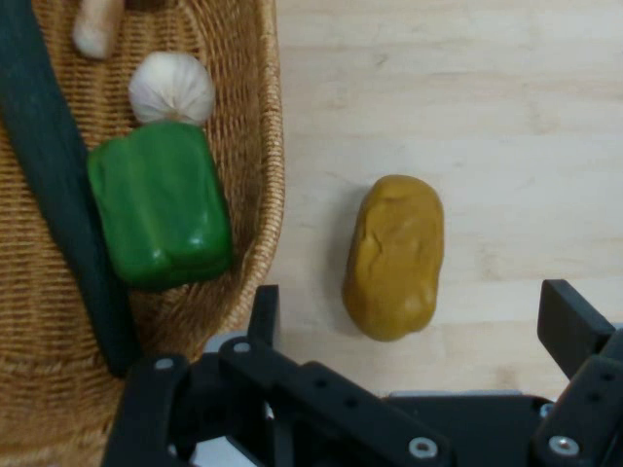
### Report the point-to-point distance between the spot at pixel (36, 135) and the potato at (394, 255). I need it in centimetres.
20.2cm

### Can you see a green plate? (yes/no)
no

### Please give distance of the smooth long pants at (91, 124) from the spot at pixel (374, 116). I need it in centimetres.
no smooth long pants visible

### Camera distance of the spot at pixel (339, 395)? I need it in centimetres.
11.0cm

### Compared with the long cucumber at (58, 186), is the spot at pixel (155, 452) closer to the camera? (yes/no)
yes

